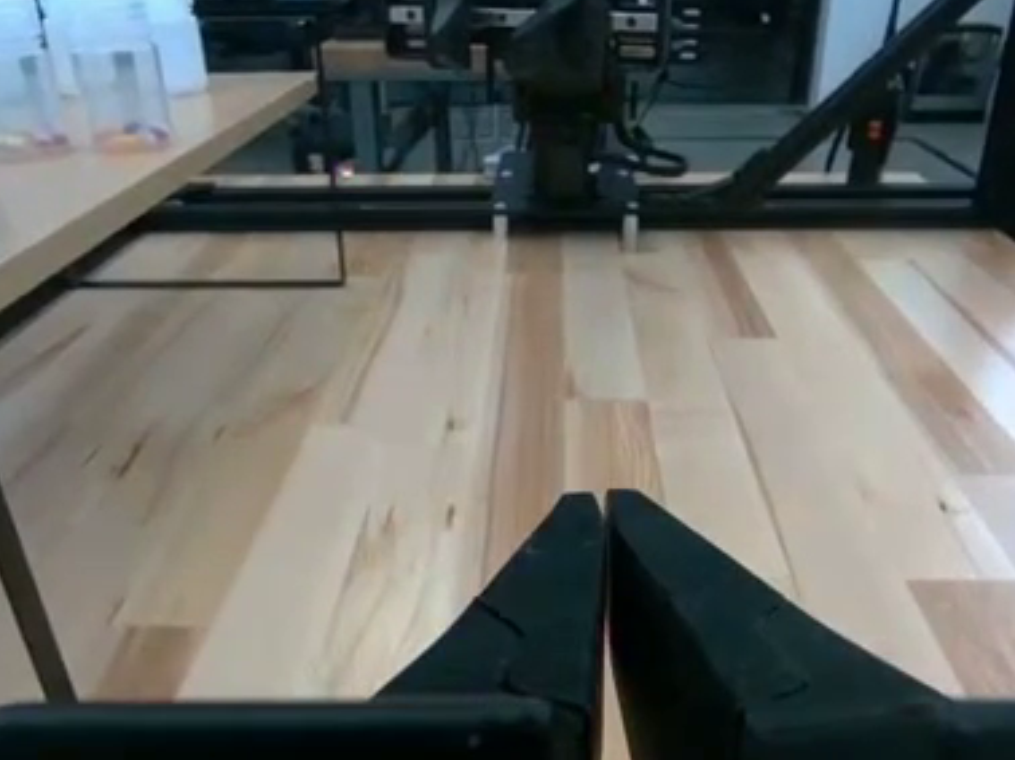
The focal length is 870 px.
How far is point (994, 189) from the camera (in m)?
0.717
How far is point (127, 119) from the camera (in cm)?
37.3
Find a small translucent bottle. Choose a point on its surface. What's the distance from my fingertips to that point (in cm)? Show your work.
Where the fingertips would meet: at (599, 532), depth ~ 11.0 cm
Small translucent bottle: at (119, 76), depth ~ 36.3 cm
Forward = object depth - fingertip depth = 36.3 - 11.0 = 25.3 cm
Right of the fingertips ~ -17.8 cm
Down from the fingertips ~ -14.7 cm
Distance = sqrt(forward**2 + right**2 + down**2) = sqrt(25.3**2 + (-17.8)**2 + (-14.7)**2) = 34.2 cm
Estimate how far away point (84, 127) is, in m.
0.374
